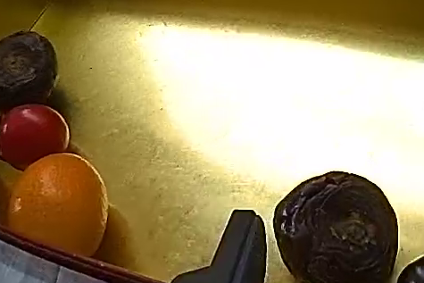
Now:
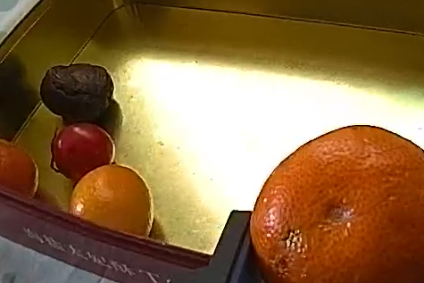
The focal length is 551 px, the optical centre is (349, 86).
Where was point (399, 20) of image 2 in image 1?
out of view
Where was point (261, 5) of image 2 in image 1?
out of view
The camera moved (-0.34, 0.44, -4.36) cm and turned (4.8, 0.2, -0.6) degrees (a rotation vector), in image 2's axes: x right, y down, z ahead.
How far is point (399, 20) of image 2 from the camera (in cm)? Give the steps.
Match in image 1: out of view, so can't triangulate
Depth by eye ≈ 30.1 cm
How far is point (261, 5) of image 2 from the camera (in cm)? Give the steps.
Match in image 1: out of view, so can't triangulate
Depth by eye ≈ 31.7 cm
